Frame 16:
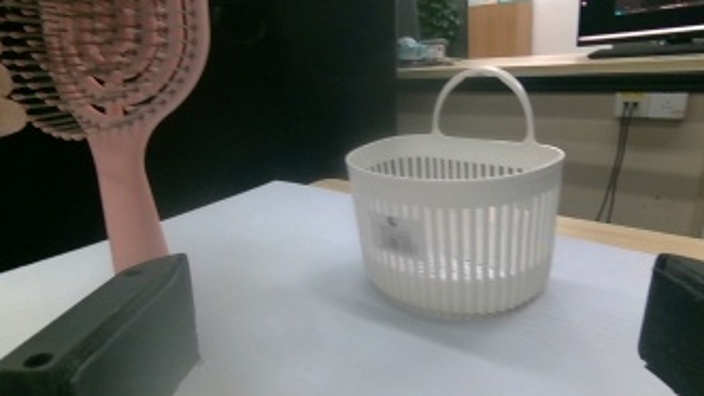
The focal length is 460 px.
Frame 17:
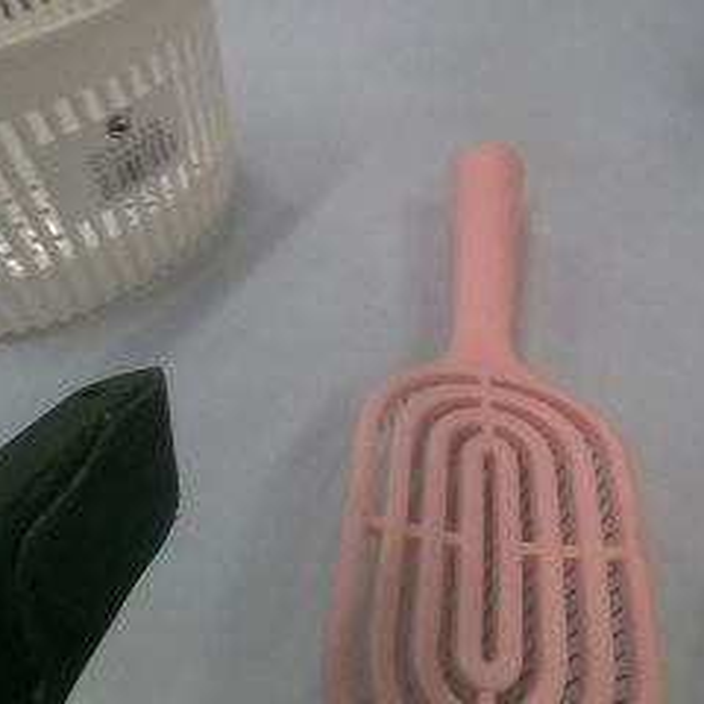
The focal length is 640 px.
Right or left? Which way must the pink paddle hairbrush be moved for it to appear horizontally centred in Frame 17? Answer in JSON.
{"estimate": "left"}
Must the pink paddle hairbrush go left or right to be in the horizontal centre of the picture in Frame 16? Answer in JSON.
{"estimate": "right"}
